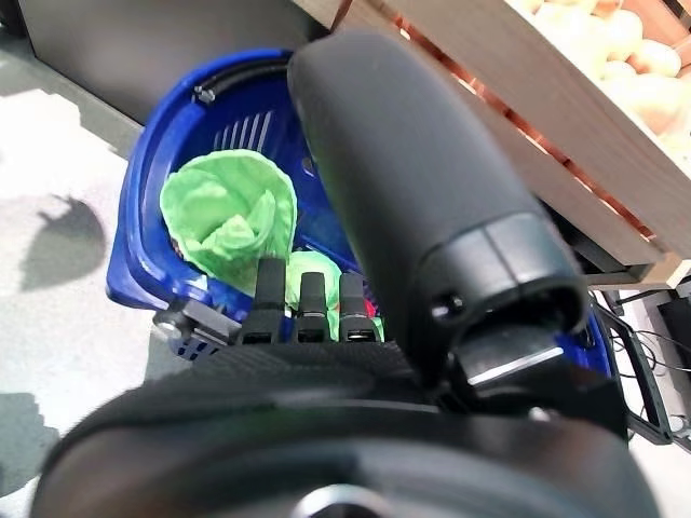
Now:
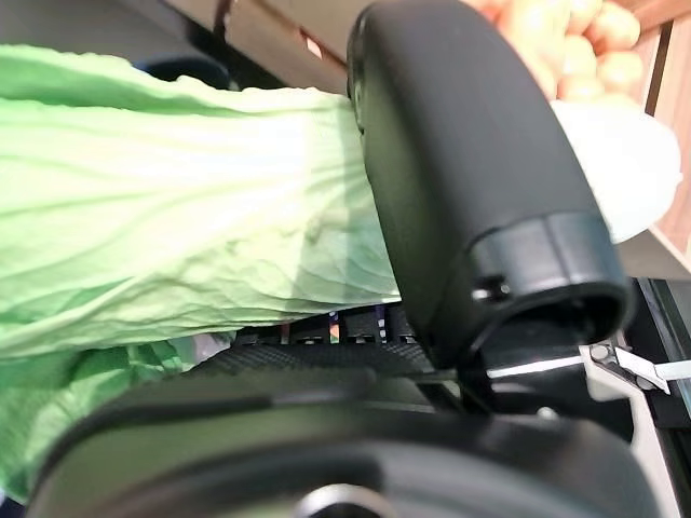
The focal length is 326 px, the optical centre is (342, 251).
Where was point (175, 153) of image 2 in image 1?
out of view
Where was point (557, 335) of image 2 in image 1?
on the gripper
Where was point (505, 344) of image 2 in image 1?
on the gripper
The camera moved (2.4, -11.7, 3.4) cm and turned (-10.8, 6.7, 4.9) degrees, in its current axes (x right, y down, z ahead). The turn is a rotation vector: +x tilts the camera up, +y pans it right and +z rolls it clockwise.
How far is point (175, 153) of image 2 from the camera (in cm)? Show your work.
Match in image 1: out of view, so can't triangulate
Depth by eye ≈ 9.3 cm
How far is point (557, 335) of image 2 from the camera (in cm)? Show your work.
Match in image 1: it moves with the camera, so can't triangulate
Depth by eye ≈ 5.7 cm
